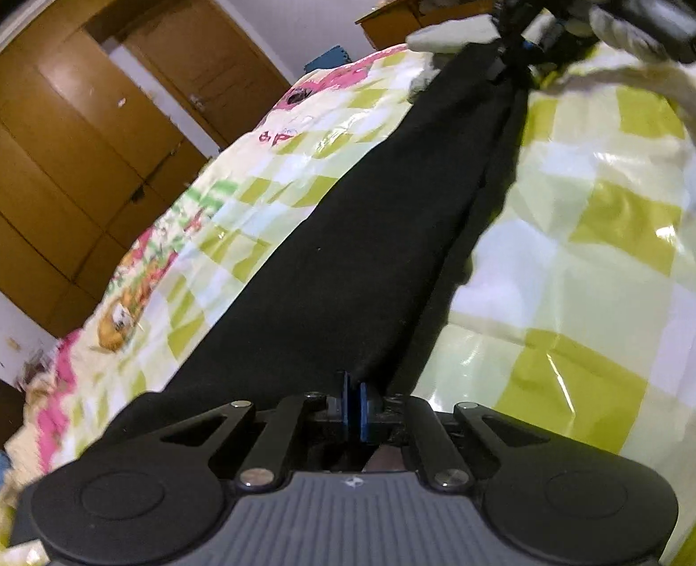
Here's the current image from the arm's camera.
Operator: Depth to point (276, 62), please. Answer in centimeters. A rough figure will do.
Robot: ~248 cm
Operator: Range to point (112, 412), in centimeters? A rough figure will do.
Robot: ~34 cm
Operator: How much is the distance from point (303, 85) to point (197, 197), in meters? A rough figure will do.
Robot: ~0.70 m
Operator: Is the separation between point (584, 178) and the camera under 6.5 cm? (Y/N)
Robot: N
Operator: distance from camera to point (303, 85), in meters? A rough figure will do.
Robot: ~1.20 m
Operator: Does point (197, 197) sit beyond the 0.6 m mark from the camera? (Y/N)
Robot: Y
